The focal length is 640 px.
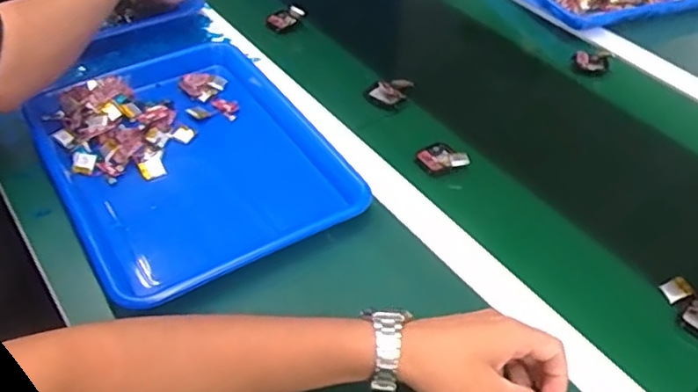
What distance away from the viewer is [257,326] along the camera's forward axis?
1.441 feet

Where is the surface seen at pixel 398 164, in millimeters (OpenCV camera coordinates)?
(52, -33, 671)

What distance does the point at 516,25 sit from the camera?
35.76 inches

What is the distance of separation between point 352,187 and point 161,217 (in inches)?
7.09

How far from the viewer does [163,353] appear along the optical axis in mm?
419

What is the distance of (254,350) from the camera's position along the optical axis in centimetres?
42.8

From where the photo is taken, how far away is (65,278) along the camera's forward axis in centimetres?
60.6

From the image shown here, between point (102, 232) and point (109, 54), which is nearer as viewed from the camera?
point (102, 232)

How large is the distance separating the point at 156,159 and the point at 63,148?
98mm

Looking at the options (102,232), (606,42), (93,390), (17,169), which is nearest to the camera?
(93,390)

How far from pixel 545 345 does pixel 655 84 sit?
0.50 metres

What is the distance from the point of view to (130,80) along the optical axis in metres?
0.71

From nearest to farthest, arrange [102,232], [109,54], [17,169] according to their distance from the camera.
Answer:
1. [102,232]
2. [17,169]
3. [109,54]

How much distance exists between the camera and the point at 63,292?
2.004 ft

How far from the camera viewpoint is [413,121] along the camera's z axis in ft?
2.30

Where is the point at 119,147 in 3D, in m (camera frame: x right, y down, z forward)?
(-0.231, -0.049, 0.643)

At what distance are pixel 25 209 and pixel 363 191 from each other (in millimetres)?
317

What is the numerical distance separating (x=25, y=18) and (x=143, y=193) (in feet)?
0.62

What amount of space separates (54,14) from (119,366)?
375 millimetres

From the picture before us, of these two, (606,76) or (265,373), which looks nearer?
(265,373)

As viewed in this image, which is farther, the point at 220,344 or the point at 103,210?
the point at 103,210

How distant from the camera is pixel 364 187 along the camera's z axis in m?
0.59

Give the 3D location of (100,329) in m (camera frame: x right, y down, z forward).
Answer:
(-0.166, 0.089, 0.426)
